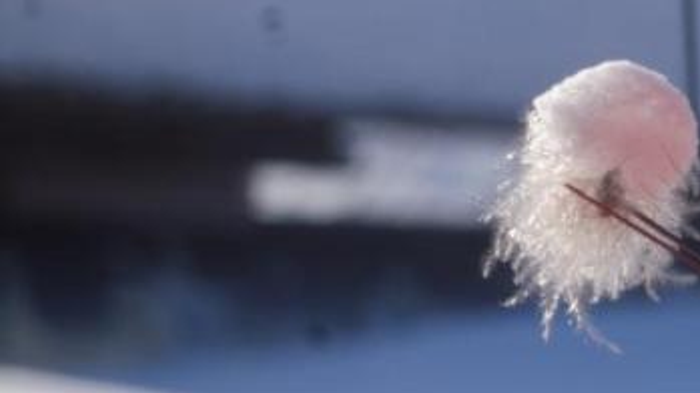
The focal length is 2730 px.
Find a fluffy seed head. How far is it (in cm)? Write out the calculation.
Pixel: (606, 165)
Edge pixels: (544, 327), (650, 71)
Span in pixels = √((650 − 544)² + (327 − 71)²) = 277 px
Actual span ≈ 5.4 cm
Depth = focal length × actual span ÷ span in pixels = 2730 × 5.4 ÷ 277 = 53.2 cm
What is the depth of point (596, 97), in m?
0.529
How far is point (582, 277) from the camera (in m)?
0.537
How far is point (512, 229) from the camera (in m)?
0.539
